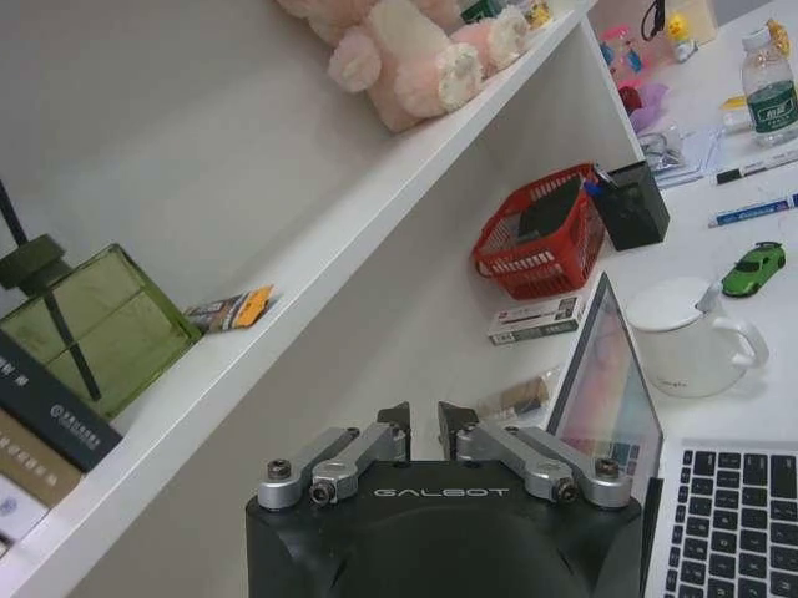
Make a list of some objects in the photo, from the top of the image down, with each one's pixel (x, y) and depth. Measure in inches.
1. pink teddy bear: [415, 61], 22.4 in
2. plastic water bottle: [767, 76], 28.8 in
3. marker pen: [752, 211], 26.4 in
4. black pen holder: [634, 214], 29.1 in
5. black book: [548, 214], 34.2 in
6. red plastic basket: [560, 262], 29.1 in
7. green toy car: [756, 267], 22.4 in
8. orange black packet: [237, 312], 12.8 in
9. small white box: [548, 318], 28.2 in
10. green glass bottle: [101, 325], 12.8 in
11. white mug: [687, 345], 18.3 in
12. black book: [29, 393], 9.7 in
13. silver laptop: [721, 518], 15.2 in

